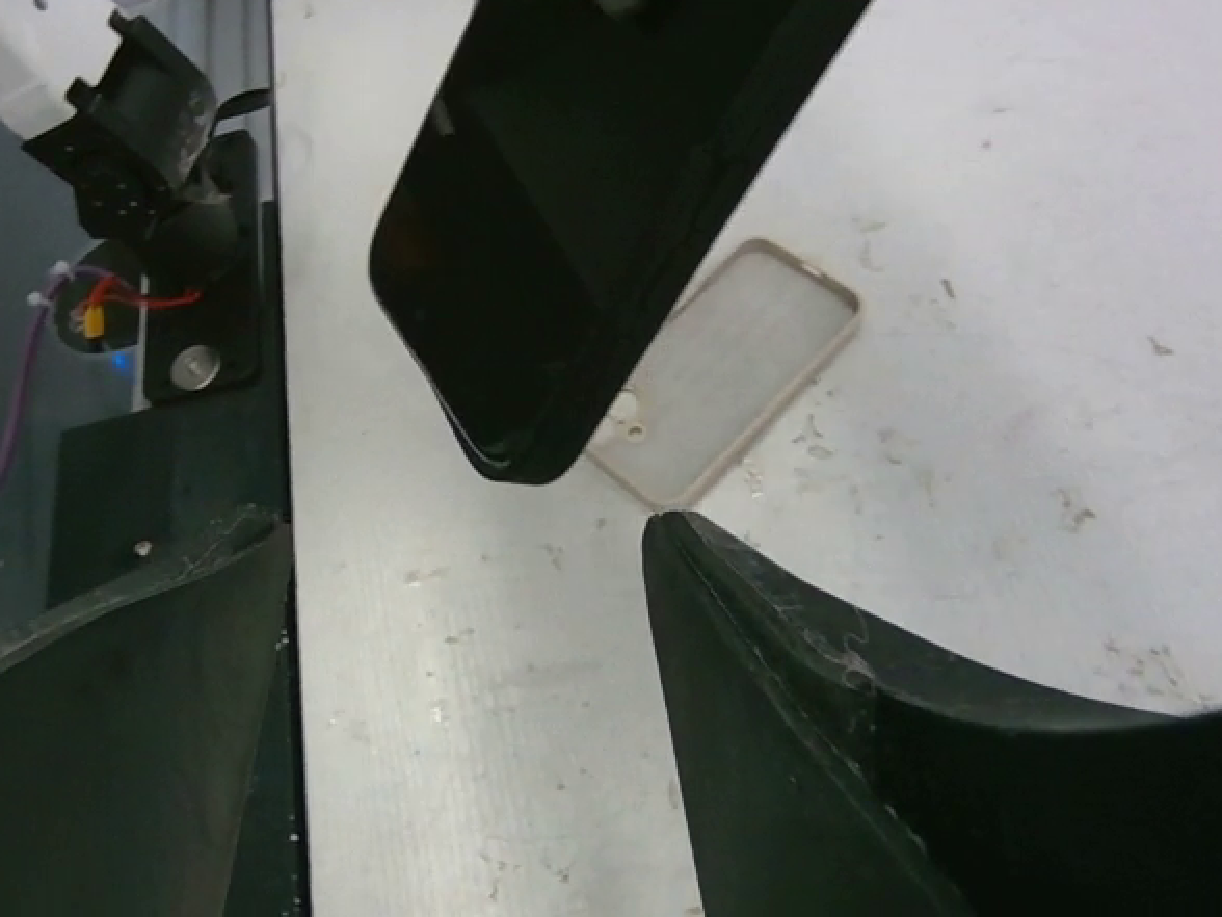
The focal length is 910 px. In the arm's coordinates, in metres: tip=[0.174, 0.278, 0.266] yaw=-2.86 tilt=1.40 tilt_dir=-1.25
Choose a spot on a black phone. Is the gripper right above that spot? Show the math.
Black phone: at (653, 34)
Going straight down, the gripper lands at: (612, 773)
Error right in the picture ≈ 0.039 m
Error up in the picture ≈ 0.055 m
Picture right, in the arm's axes = (cos(yaw), sin(yaw)) = (cos(-2.86), sin(-2.86)) = (-0.961, -0.278)
Picture up, in the arm's axes = (-sin(yaw), cos(yaw)) = (0.278, -0.961)
Move = error right × picture right + error up × picture up = 0.039 × (-0.961, -0.278) + 0.055 × (0.278, -0.961) = (-0.022, -0.064) m
New position = tip + move = (0.174, 0.278) + (-0.022, -0.064) = (0.152, 0.214) m
Distance to move = √((-0.022)² + (-0.064)²) = 0.068 m
Lined up (within 0.02 m)? 0.068 ≥ 0.02, so no
